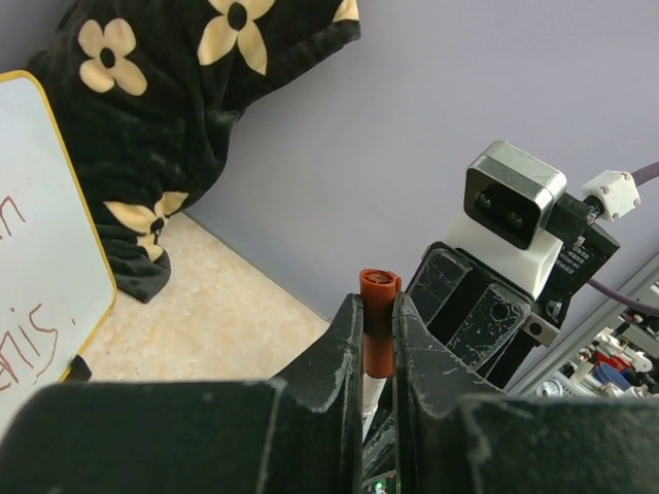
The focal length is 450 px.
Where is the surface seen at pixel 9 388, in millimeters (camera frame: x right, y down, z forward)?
(-272, 121, 410)

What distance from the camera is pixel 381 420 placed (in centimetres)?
19.8

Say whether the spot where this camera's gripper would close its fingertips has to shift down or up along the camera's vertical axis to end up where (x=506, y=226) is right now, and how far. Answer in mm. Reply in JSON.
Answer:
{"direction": "up", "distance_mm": 29}

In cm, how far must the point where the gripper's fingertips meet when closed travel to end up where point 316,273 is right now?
74.6

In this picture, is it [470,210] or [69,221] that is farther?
[69,221]

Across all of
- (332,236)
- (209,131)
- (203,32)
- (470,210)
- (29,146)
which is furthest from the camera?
(332,236)

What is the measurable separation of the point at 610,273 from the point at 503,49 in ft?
1.40

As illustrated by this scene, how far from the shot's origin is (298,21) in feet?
2.06

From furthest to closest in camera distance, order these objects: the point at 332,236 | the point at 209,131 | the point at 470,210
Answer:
1. the point at 332,236
2. the point at 209,131
3. the point at 470,210

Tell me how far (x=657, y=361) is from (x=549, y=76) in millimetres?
1039

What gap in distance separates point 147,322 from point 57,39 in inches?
16.56

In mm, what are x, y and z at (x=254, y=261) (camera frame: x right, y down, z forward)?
(-144, 29, 900)

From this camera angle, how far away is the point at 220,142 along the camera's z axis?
68.3 centimetres

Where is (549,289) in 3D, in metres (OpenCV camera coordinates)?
(0.137, 0.027, 0.264)

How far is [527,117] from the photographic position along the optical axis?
69.4 cm

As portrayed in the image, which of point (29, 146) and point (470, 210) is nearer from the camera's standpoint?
point (470, 210)

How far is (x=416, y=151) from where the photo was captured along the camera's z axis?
2.502ft

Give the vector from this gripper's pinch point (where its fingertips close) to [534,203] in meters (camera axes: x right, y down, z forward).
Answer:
(0.075, -0.039, 0.042)

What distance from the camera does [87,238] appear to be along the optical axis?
0.54 meters

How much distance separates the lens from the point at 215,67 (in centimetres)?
63.1

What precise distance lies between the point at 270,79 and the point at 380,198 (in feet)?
0.92

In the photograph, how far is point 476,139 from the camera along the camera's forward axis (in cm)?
72.9

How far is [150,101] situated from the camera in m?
0.64

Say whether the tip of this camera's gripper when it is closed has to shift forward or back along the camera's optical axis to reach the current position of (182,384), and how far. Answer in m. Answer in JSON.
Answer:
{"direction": "back", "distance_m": 0.111}

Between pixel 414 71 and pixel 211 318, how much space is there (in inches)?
20.06

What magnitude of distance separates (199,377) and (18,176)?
31.1 cm

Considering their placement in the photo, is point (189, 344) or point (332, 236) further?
point (332, 236)
